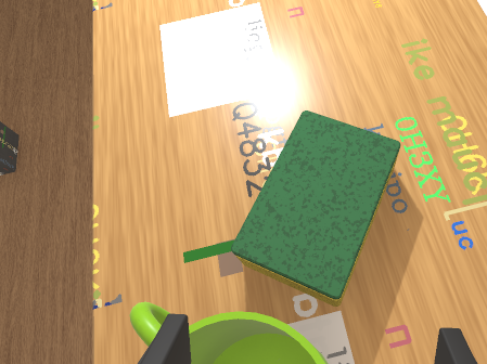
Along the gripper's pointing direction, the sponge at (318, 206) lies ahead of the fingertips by 119mm.
